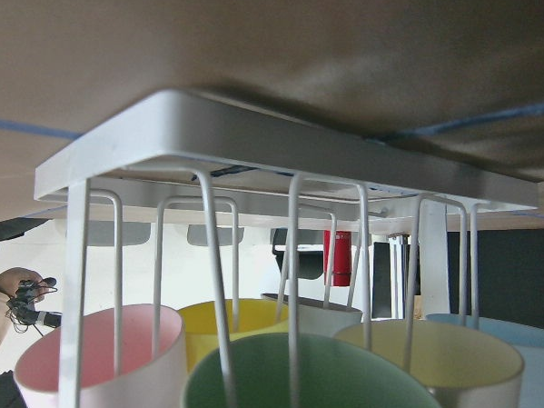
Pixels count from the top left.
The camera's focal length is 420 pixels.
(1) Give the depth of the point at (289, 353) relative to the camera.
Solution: 6 inches
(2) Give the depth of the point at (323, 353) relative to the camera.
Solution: 6 inches
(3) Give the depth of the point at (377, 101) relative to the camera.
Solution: 4 inches
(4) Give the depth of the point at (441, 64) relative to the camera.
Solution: 3 inches
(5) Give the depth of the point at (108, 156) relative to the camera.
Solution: 5 inches
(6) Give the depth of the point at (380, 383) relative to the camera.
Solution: 6 inches
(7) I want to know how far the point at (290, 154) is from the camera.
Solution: 5 inches
